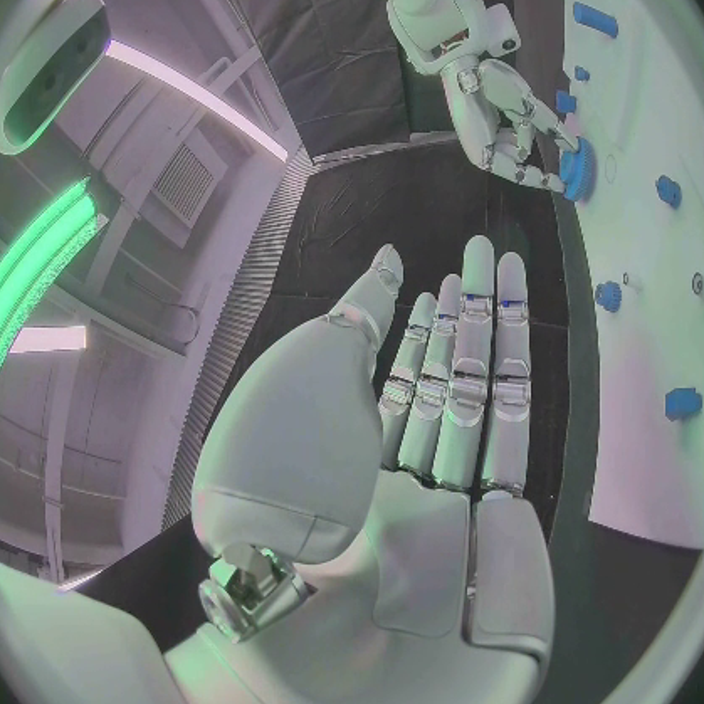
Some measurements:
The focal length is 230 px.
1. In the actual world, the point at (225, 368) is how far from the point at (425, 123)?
Measured point to point, the point at (225, 368) and the point at (425, 123) are 1.62 m apart.
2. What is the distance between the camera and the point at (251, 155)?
The depth at the point at (251, 155) is 1.92 m.
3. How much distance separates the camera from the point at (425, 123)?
From the viewpoint of this photo, the point at (425, 123) is 0.95 m away.
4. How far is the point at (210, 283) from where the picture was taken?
The depth of the point at (210, 283) is 1.57 m.
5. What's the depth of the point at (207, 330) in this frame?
Measured from the camera, the point at (207, 330) is 1.44 m away.
